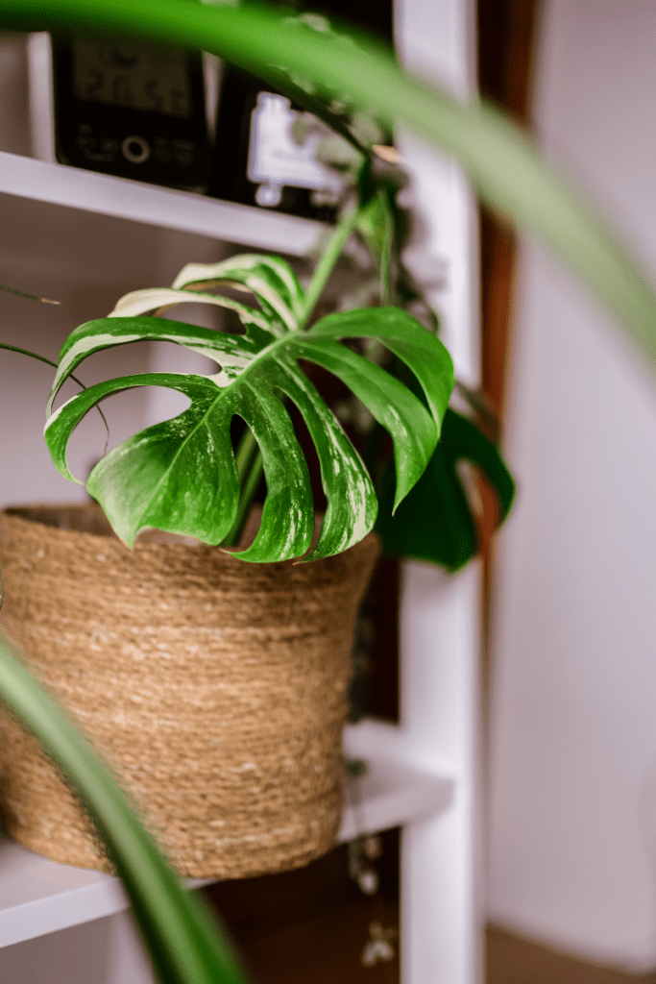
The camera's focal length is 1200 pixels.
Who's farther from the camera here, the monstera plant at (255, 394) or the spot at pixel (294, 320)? spot at pixel (294, 320)
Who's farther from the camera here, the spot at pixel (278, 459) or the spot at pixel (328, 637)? spot at pixel (328, 637)
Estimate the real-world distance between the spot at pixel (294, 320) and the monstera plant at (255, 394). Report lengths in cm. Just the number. 12.9
